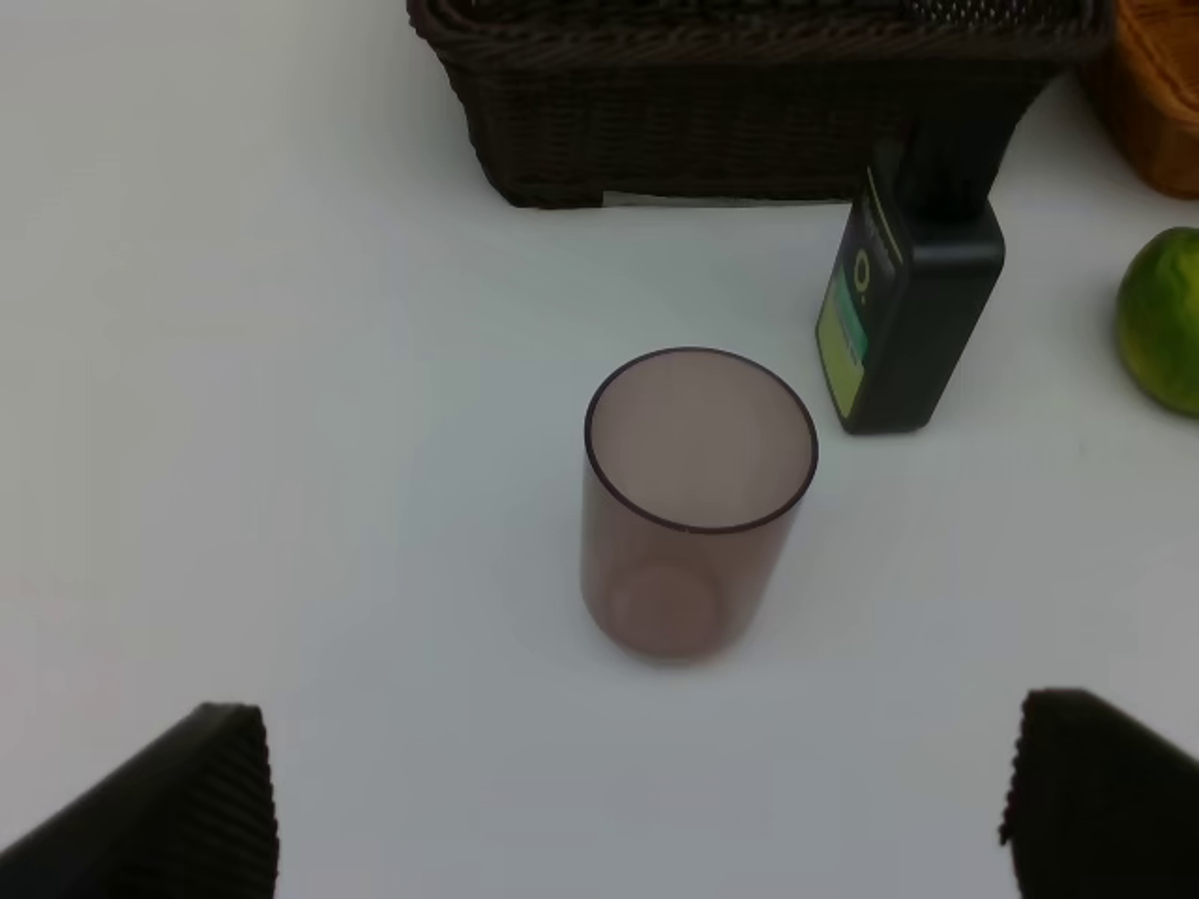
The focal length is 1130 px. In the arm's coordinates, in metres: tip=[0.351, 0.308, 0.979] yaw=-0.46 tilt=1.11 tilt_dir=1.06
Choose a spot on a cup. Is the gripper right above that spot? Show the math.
Cup: at (697, 497)
Going straight down, the gripper lands: below the image
Error right in the image ≈ 0.050 m
Error up in the image ≈ 0.191 m
Image right, in the arm's axes = (cos(yaw), sin(yaw)) = (cos(-0.46), sin(-0.46)) = (0.896, -0.444)
Image up, in the arm's axes = (-sin(yaw), cos(yaw)) = (0.444, 0.896)
Move = error right * image right + error up * image up = 0.050 * (0.896, -0.444) + 0.191 * (0.444, 0.896) = (0.130, 0.149) m
Goal = tip + move = (0.351, 0.308) + (0.130, 0.149) = (0.481, 0.457) m
Length of the move = sqrt(0.130^2 + 0.149^2) = 0.198 m
Lined up (within 0.02 m)? 0.198 >= 0.02, so no
